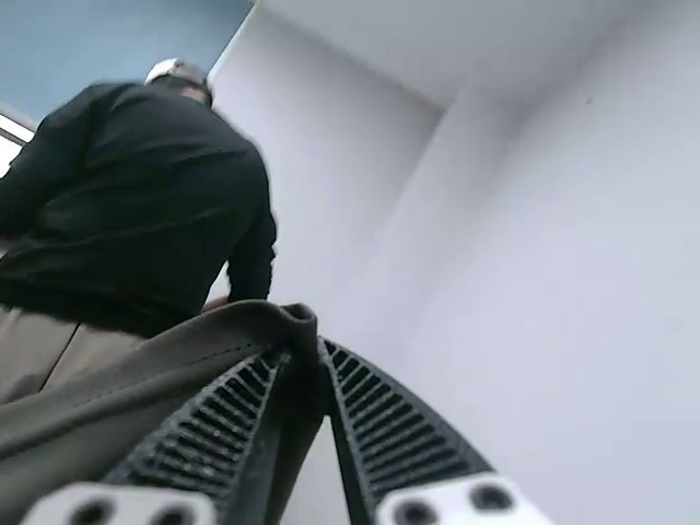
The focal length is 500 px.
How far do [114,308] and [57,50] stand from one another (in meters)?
1.841

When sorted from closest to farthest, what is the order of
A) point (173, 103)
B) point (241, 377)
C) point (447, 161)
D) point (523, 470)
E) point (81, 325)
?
1. point (241, 377)
2. point (81, 325)
3. point (173, 103)
4. point (523, 470)
5. point (447, 161)

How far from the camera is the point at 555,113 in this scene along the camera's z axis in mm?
1767

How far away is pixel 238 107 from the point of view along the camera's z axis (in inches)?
85.00

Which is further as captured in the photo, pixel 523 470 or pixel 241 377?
pixel 523 470

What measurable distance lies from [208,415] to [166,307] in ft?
2.349

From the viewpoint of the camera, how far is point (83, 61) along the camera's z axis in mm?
2071

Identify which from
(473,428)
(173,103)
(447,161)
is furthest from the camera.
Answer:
(447,161)

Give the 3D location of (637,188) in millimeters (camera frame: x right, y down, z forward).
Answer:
(665, -152, 1133)

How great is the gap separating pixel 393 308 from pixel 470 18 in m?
1.170

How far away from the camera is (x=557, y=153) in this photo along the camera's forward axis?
1.573 metres

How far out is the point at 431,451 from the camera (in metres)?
0.088

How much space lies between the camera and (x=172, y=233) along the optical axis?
76.1cm

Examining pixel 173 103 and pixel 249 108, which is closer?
pixel 173 103

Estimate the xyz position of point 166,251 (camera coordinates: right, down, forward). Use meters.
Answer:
(-0.270, -0.007, 0.759)

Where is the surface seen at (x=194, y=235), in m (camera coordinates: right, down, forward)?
(-0.236, -0.032, 0.782)

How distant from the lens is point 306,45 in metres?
2.297

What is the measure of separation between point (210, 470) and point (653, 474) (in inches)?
33.03

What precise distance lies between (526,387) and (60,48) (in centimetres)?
218.3

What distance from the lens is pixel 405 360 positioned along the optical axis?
172.6cm

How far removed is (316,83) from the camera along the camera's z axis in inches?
88.45

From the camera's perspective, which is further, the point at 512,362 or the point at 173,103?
the point at 512,362

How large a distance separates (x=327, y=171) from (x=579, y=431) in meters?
1.493
